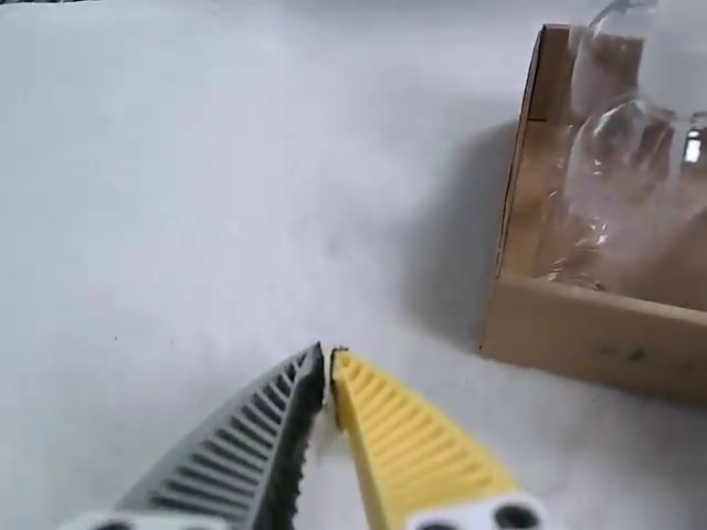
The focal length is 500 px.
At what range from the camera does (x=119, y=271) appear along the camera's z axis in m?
0.235

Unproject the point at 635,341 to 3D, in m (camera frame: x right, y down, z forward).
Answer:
(0.088, 0.023, 0.157)

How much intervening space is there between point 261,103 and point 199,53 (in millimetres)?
76

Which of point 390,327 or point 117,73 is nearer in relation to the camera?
point 390,327

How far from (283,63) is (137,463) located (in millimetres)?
243

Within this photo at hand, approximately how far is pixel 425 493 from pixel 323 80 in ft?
0.874

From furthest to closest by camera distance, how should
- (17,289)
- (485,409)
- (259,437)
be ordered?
(17,289), (485,409), (259,437)

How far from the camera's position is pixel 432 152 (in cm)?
25.4

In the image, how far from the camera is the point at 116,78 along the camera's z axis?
0.327 m

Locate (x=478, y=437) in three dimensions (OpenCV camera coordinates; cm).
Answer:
(4.3, 5.9, 17.3)

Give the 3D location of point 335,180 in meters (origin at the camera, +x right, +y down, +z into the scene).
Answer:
(-0.010, -0.044, 0.251)

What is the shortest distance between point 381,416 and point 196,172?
0.661 ft

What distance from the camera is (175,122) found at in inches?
11.57

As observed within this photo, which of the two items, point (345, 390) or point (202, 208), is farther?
point (202, 208)

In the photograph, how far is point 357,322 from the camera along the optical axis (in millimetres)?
203

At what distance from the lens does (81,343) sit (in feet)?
0.703

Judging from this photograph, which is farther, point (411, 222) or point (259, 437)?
point (411, 222)

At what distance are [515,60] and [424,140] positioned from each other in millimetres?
84

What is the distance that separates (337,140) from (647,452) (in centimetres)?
19.6

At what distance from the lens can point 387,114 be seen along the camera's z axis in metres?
0.276

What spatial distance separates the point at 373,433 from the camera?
102 mm

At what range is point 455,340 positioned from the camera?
0.194 metres

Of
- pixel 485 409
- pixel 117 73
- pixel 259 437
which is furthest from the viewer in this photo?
pixel 117 73
